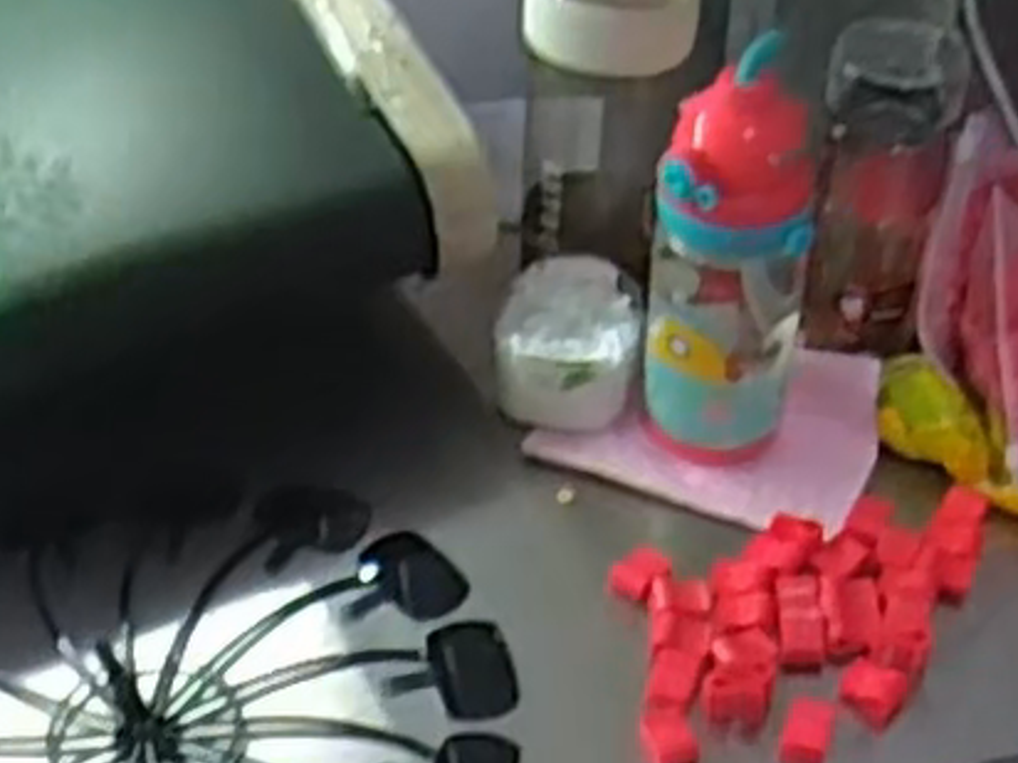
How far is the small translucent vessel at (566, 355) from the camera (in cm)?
85.2
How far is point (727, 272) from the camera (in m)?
0.74
